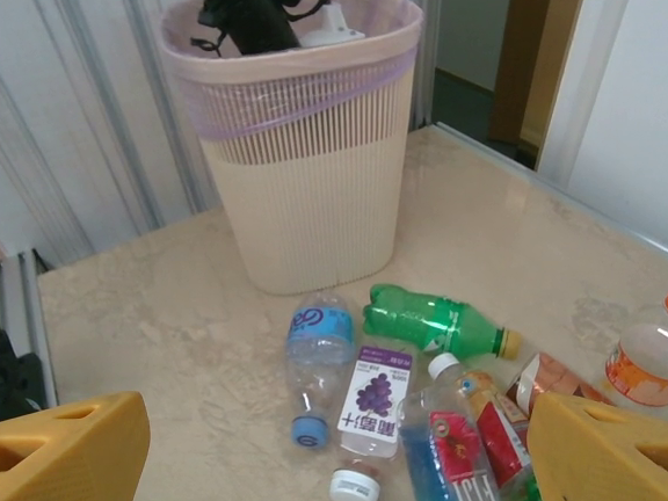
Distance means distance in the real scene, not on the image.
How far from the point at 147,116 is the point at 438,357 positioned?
1.741 ft

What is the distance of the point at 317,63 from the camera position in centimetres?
37.4

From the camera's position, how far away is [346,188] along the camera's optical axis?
480 mm

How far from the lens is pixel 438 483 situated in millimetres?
338

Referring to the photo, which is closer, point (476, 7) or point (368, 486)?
point (368, 486)

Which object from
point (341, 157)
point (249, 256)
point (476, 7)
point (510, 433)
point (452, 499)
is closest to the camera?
point (452, 499)

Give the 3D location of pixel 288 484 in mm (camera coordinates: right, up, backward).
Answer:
(-41, -208, -406)

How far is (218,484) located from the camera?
0.41 m

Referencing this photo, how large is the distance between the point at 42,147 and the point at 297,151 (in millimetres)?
410

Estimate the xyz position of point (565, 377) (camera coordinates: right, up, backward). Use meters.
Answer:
(0.203, -0.111, -0.399)

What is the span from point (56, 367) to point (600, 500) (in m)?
0.58

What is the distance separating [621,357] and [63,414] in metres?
0.43

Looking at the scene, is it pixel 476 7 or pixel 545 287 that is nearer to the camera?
pixel 545 287

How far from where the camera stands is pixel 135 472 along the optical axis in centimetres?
9.1

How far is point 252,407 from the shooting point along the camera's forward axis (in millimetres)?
464

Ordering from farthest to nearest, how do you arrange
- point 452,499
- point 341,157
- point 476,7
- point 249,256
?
point 476,7 → point 249,256 → point 341,157 → point 452,499

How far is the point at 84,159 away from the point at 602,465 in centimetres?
72.8

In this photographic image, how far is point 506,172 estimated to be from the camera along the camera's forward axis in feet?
2.48

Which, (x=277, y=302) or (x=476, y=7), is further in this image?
(x=476, y=7)

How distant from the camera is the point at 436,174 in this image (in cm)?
76.5

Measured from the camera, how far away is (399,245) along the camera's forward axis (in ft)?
2.09

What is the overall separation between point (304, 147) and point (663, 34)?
1.664 ft

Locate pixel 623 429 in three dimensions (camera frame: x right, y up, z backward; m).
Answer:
(0.047, -0.029, -0.074)
